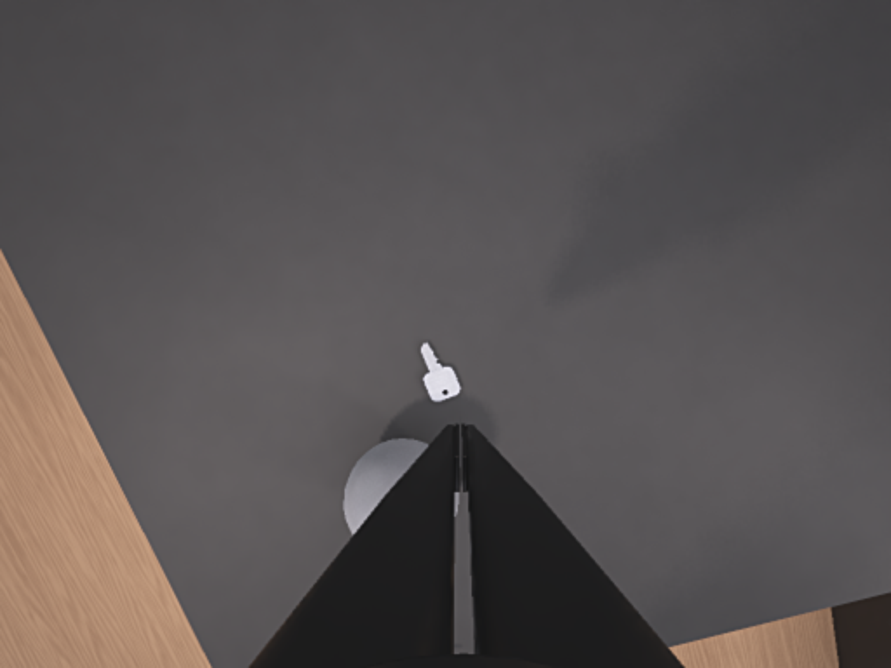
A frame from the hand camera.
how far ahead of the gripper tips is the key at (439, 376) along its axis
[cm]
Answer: 9.4 cm
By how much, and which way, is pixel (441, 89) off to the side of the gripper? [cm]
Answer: left: 1.1 cm
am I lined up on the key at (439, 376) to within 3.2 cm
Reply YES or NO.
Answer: YES
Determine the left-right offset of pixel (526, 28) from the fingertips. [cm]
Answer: right: 3.5 cm
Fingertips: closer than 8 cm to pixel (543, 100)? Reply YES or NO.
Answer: NO
